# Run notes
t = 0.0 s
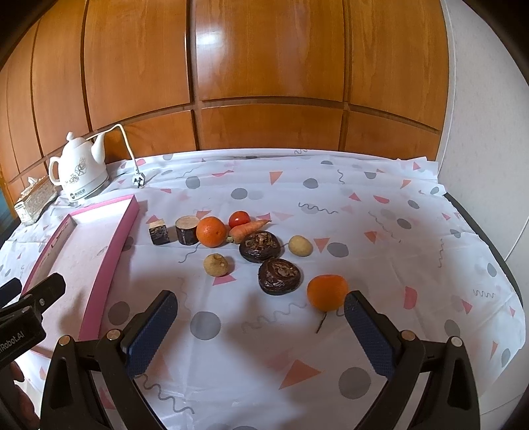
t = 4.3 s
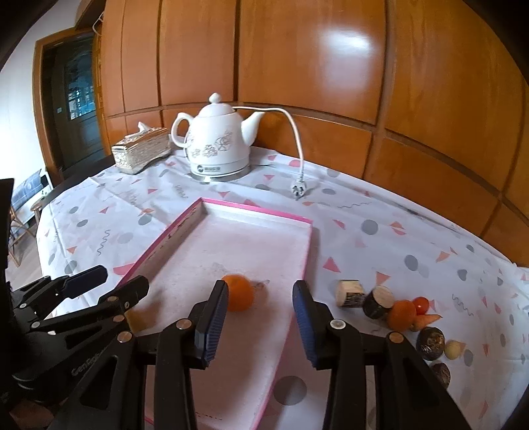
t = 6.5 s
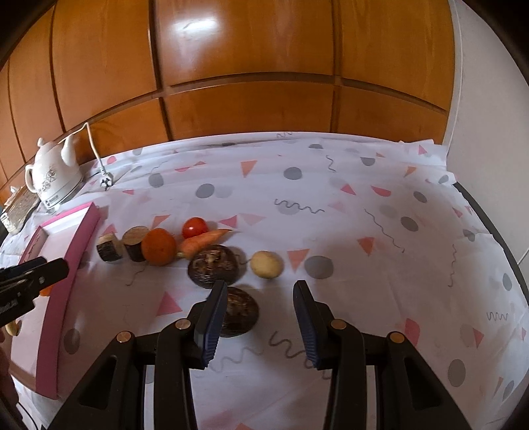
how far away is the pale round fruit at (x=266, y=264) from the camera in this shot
7.0 in.
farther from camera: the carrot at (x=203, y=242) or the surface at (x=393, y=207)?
The surface at (x=393, y=207).
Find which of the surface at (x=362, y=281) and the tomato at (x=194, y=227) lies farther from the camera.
The tomato at (x=194, y=227).
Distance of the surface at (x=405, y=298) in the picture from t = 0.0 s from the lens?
7.1 in.
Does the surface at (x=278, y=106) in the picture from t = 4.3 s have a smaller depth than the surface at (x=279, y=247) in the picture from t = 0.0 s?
Nope.
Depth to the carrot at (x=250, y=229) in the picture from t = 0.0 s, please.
10.4 in.
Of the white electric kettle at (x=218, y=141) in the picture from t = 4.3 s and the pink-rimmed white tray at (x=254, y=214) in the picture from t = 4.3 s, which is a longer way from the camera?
The white electric kettle.
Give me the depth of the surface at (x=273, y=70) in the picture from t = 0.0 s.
14.4 in.
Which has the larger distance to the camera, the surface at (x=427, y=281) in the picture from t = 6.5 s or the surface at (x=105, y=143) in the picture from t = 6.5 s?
The surface at (x=105, y=143) in the picture from t = 6.5 s.
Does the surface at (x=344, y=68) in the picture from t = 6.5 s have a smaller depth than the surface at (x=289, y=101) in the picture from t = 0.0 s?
Yep.
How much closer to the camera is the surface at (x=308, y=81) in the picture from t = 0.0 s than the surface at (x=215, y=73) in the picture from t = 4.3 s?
2.8 in.
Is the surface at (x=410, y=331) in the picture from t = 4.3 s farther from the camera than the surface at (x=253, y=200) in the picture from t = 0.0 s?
Nope.
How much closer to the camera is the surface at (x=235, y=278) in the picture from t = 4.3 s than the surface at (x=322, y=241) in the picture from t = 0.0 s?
2.7 in.
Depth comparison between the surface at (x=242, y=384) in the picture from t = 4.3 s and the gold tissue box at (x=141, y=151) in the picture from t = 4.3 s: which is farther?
The gold tissue box at (x=141, y=151) in the picture from t = 4.3 s.
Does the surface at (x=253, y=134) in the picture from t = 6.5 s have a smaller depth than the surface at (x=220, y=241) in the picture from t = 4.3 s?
Nope.
